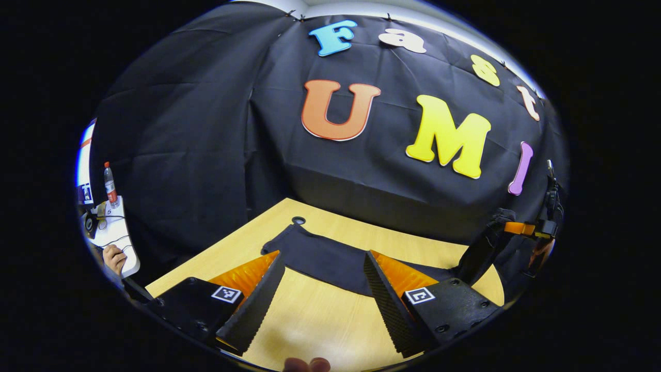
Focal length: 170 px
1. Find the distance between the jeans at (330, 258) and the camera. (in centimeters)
43.9 centimeters
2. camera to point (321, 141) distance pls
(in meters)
0.642 meters
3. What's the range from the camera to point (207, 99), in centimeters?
45.5 centimeters
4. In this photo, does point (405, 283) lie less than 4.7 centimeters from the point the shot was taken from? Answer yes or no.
no
